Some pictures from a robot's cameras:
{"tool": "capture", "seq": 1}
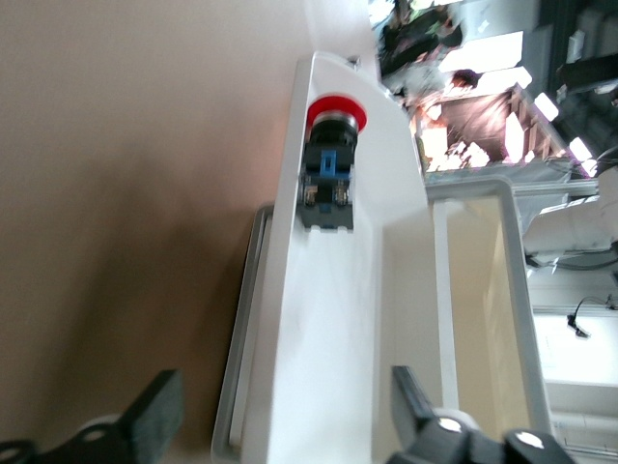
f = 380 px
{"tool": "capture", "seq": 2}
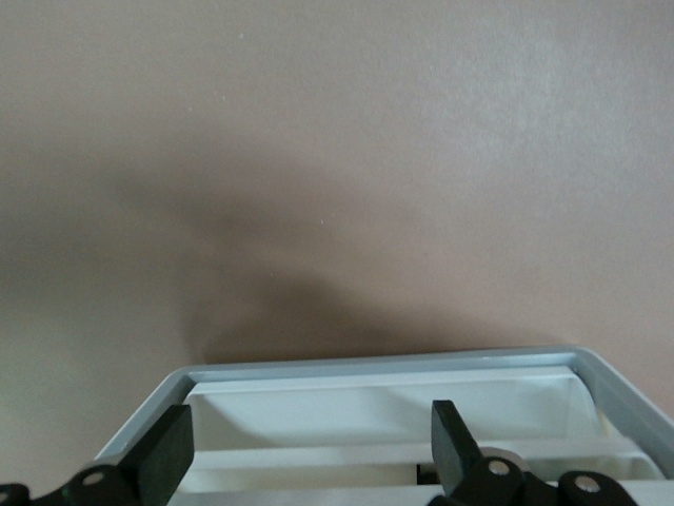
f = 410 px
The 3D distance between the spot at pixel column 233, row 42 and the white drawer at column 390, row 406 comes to 9.3 inches.
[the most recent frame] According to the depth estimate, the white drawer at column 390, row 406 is 10.0 inches from the camera.
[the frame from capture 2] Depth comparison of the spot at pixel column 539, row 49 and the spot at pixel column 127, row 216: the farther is the spot at pixel column 127, row 216.
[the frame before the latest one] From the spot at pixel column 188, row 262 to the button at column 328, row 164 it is 7.3 inches.
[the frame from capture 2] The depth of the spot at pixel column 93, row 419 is 12.6 inches.
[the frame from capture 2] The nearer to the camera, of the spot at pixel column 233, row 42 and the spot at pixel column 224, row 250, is the spot at pixel column 233, row 42.
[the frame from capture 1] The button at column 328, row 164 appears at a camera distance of 8.7 inches.
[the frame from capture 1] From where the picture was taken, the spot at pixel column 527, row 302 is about 12.6 inches away.
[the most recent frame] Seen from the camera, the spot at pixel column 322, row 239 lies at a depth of 10.2 inches.
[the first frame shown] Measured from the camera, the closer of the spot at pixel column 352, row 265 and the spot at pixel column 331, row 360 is the spot at pixel column 331, row 360.
